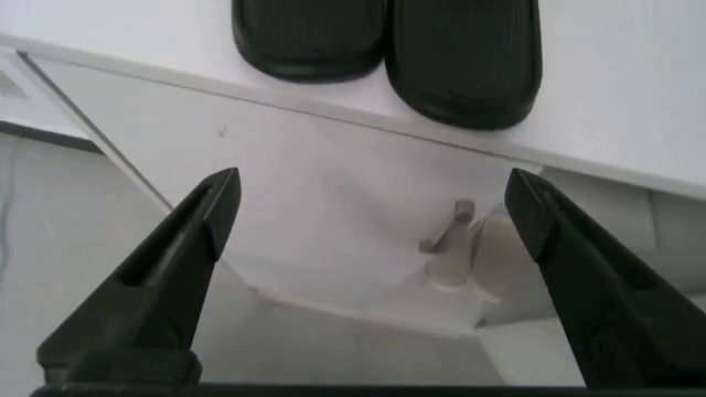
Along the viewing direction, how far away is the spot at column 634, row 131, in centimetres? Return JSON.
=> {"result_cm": 22.4}
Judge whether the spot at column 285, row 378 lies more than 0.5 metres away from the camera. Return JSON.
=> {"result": true}
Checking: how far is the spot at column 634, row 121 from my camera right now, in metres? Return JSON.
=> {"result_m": 0.226}
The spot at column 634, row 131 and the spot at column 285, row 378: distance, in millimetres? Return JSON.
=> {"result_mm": 734}
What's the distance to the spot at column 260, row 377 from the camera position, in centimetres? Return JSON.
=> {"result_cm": 73.9}
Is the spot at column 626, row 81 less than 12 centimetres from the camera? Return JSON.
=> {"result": false}
